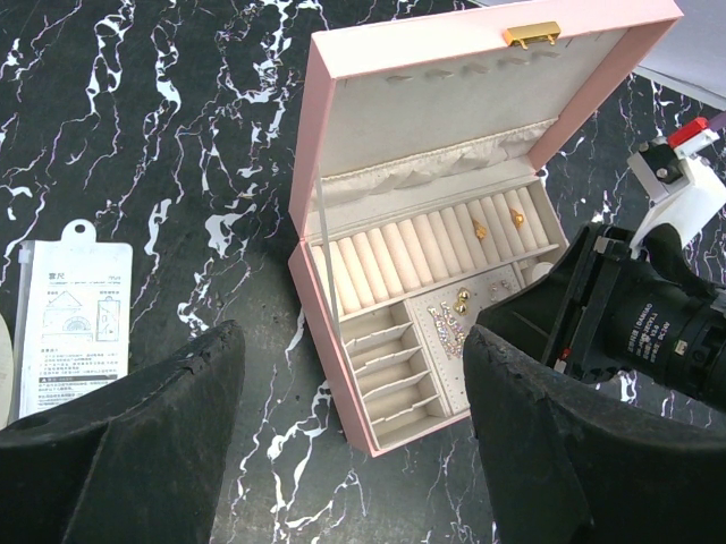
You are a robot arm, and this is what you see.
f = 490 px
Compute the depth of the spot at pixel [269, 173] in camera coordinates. Estimated at 460 mm.
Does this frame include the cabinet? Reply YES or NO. NO
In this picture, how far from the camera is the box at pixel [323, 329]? 391 mm.
